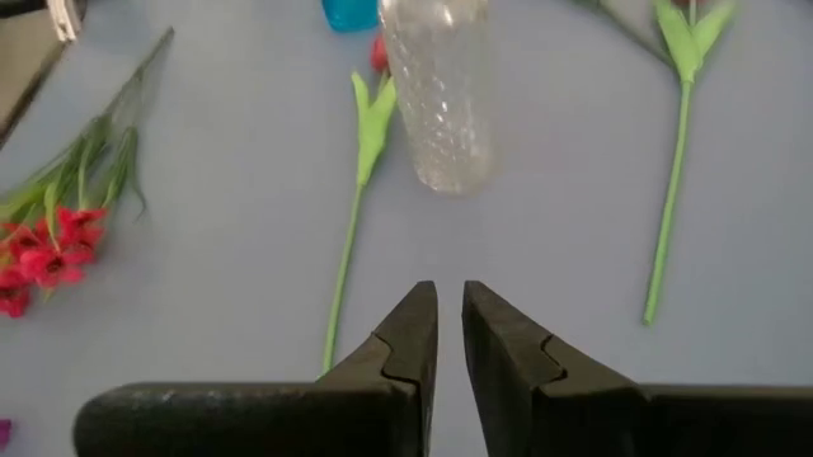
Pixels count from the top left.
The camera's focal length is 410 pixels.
In the photo, the green stem near column 656, row 281 is found to the right of the gripper.
Relative to the jaws, the side-to-side position of the broad green leaf near column 676, row 31 is 186 mm to the right.
Along the tool axis, the broad green leaf near column 676, row 31 sits beyond the tool tip by 240 mm.
